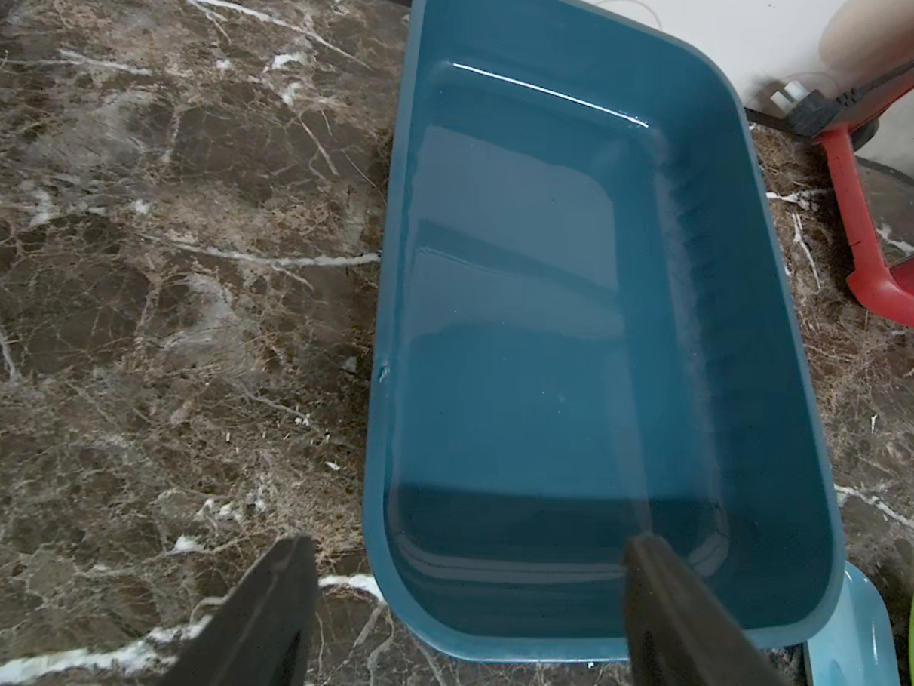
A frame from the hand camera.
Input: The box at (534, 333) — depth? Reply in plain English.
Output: Close to 32.1 centimeters.
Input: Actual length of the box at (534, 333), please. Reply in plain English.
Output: It's 35.6 centimeters long.
